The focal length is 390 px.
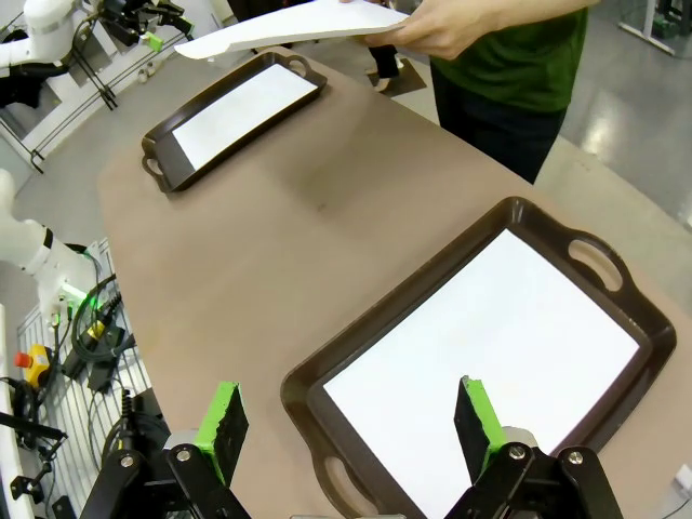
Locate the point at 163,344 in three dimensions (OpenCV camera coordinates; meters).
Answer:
(-0.272, 0.109, 0.530)

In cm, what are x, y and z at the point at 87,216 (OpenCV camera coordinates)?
(-196.2, -41.0, 247.6)

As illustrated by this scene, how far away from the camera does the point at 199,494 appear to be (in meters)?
0.076

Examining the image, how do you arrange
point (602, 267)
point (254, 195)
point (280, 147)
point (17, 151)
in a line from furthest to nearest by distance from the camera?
point (17, 151), point (280, 147), point (254, 195), point (602, 267)

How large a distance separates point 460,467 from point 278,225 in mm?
415

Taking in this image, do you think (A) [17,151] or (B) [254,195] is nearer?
(B) [254,195]

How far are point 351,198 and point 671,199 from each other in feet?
5.299

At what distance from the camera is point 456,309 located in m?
0.435

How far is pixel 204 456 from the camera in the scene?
0.092 m

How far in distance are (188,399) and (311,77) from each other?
66.1 centimetres

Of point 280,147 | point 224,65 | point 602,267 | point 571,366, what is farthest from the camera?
point 224,65

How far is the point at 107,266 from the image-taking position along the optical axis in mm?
855

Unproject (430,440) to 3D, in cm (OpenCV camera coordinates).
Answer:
(8.6, 17.4, 36.9)

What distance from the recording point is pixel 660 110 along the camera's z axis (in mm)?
1531

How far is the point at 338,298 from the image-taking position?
1.611 feet

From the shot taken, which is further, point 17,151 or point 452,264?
point 17,151

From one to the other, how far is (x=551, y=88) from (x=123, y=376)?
987 millimetres

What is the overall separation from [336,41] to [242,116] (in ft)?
7.624

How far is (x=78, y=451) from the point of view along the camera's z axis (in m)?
0.636

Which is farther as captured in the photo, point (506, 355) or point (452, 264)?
point (452, 264)

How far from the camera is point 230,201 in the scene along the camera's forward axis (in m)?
0.641

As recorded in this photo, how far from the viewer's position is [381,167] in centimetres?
58.8

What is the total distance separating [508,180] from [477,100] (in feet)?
0.880
